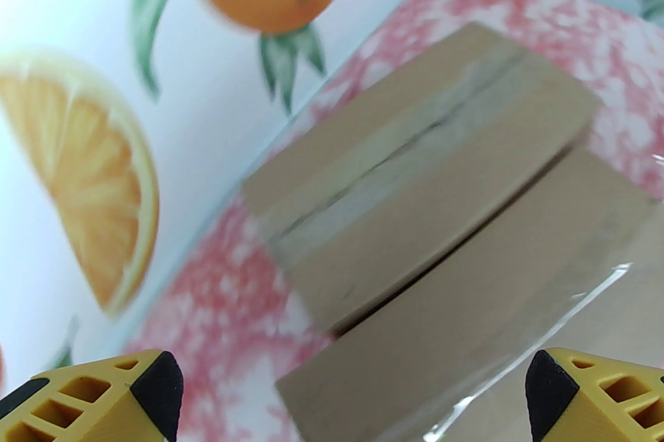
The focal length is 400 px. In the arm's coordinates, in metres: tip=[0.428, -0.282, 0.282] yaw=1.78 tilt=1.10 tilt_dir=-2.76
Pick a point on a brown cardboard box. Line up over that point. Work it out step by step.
Brown cardboard box: pixel (387, 184)
Spot straight below the gripper: (404, 390)
Gap right in the image ≈ 0.000 m
Gap up in the image ≈ 0.121 m
Image right, in the arm's axes = (cos(yaw), sin(yaw)) = (cos(1.78), sin(1.78)) = (-0.208, 0.978)
Image up, in the arm's axes = (-sin(yaw), cos(yaw)) = (-0.978, -0.208)
Move = gap right × image right + gap up × image up = 0.000 × (-0.208, 0.978) + 0.121 × (-0.978, -0.208) = (-0.118, -0.025) m
New position = tip + move = (0.428, -0.282) + (-0.118, -0.025) = (0.310, -0.307) m
Distance to move = √((-0.118)² + (-0.025)²) = 0.121 m
Already lined up (within 0.02 m)? 0.121 ≥ 0.02, so no
